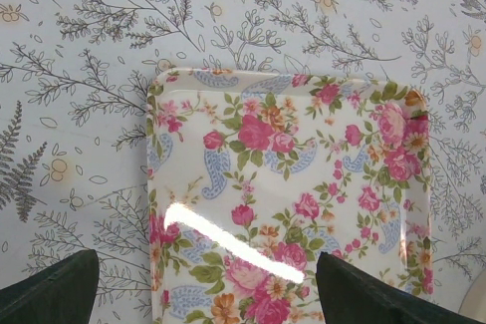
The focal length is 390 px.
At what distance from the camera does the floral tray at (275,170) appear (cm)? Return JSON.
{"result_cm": 27.4}

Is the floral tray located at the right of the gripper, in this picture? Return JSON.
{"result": true}

